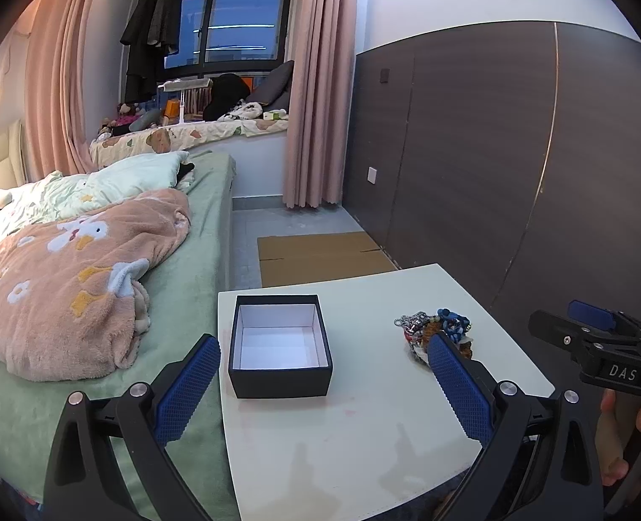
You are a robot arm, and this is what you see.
Prompt: Tell me the depth offset from the point at (522, 197) to the dark wood wall panel @ (491, 160). Use centimeters. A rough figure will do.
Response: 9 cm

Prompt: Is the point at (176, 160) farther from the camera than the white table @ (356, 447)?
Response: Yes

Prompt: Please compare the point at (254, 319) and the black box @ (280, 371) and say which is nearer to the camera.
Response: The black box @ (280, 371)

Prompt: Is the point at (348, 283) further away from the camera than the point at (377, 42)?
Response: No

Prompt: What's the as-the-crow-flies distance from the black box @ (280, 371) to the white table @ (356, 447) (centimeters)? A rough figure will do.
Response: 12 cm

Prompt: At what distance from the camera does the point at (355, 239) appear (centimeters)? A rough figure will do.
Response: 157 cm

Prompt: How distant is the point at (348, 283) from the dark wood wall panel @ (491, 160) (centimeters)? A rough figure will do.
Response: 68 cm

Prompt: How much distance lies between the point at (254, 319) and the point at (377, 42), point to point (centimeters)? A rough figure will do.
Response: 181 cm

